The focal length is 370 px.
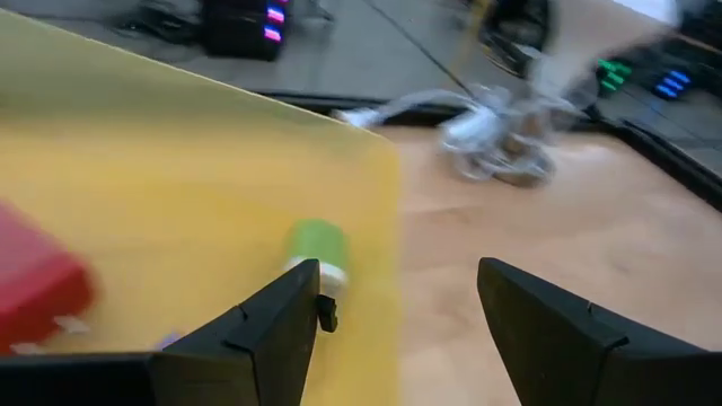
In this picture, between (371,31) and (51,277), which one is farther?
(371,31)

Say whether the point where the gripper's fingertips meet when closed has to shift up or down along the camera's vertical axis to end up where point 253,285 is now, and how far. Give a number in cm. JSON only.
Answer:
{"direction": "down", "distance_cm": 2.2}

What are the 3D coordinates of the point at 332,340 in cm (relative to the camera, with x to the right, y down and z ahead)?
(-1.5, 6.5, 17.7)

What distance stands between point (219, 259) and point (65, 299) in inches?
2.63

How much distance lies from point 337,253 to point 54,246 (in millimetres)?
114

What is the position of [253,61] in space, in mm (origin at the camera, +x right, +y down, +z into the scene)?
(-671, -882, 2206)

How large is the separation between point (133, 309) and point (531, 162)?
34.1cm

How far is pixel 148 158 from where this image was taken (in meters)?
0.216

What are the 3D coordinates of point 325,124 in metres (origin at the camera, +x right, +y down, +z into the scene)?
(-0.020, -0.043, 0.191)

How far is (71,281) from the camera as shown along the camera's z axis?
0.135 m

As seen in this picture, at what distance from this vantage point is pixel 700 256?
37.1 centimetres

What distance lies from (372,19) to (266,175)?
12.631 ft

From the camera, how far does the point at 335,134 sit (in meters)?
0.195

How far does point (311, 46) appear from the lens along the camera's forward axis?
264.8 cm

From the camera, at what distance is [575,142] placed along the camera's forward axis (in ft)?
1.624

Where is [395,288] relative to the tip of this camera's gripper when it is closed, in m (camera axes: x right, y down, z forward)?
(0.008, 0.028, 0.104)

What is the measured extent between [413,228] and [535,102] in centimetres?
16.9

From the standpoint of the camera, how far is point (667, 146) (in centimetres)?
56.5

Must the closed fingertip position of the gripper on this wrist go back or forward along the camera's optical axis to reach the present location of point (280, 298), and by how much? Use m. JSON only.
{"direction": "back", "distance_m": 0.031}

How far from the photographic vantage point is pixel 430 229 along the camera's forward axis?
10.32 inches

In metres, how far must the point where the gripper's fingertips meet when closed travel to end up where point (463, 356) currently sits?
0.113

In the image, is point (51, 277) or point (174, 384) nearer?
point (174, 384)

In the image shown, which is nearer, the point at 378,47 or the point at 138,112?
the point at 138,112

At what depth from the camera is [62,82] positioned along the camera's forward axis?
0.193 meters

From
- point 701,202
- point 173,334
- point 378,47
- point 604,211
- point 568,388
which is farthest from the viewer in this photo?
point 378,47

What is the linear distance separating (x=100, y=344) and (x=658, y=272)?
0.409 metres

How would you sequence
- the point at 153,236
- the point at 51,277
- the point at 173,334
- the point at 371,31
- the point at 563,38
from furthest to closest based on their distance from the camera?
the point at 371,31, the point at 563,38, the point at 153,236, the point at 173,334, the point at 51,277
